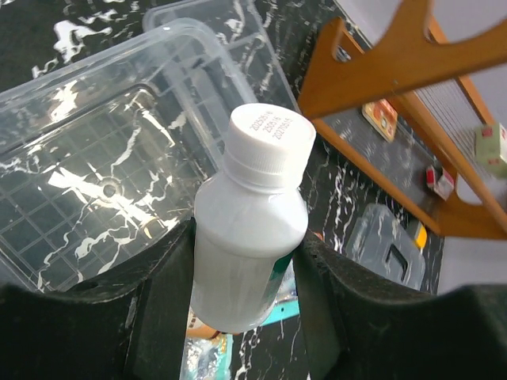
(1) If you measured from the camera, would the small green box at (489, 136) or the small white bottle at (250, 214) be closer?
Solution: small white bottle
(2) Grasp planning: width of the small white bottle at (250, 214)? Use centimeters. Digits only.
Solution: 4.2
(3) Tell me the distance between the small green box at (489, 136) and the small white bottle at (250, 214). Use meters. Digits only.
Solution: 0.504
